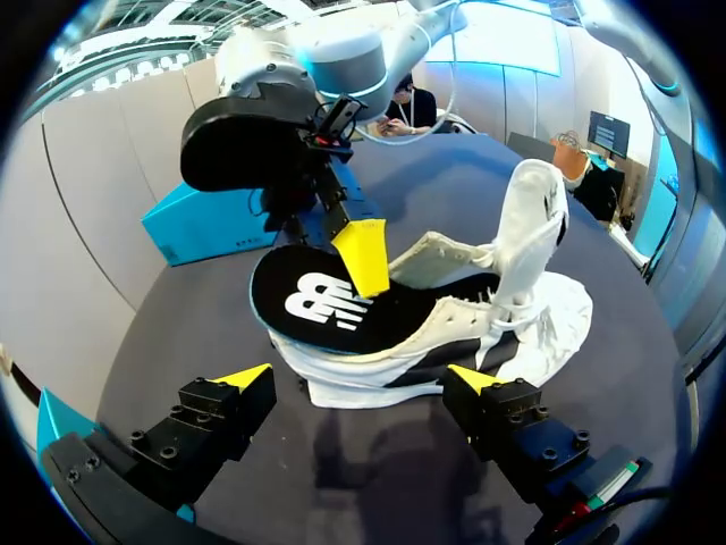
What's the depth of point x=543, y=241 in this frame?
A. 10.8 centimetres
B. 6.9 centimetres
B. 6.9 centimetres
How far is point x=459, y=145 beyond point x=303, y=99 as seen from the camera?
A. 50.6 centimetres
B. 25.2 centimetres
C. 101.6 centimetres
A. 50.6 centimetres
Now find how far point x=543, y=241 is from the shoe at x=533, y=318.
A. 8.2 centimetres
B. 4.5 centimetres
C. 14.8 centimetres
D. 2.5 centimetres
A. 8.2 centimetres
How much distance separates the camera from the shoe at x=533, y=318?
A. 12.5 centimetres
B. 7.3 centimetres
A. 12.5 centimetres
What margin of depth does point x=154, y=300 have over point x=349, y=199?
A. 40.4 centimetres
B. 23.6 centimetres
B. 23.6 centimetres
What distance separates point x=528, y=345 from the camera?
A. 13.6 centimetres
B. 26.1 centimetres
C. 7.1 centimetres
A. 13.6 centimetres
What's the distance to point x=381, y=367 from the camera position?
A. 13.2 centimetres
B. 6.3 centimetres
A. 13.2 centimetres
